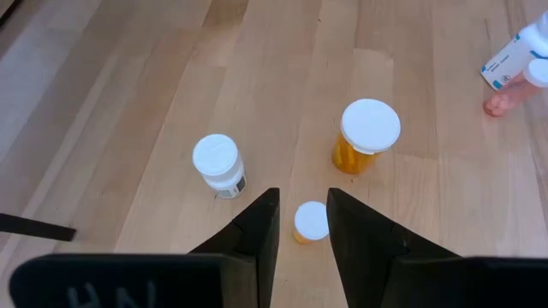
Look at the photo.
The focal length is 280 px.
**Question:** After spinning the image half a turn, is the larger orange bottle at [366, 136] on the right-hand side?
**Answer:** No.

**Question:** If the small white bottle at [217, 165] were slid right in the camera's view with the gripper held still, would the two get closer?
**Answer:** Yes.

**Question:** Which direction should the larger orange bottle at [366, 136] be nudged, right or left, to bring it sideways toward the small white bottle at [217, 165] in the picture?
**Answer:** Left.

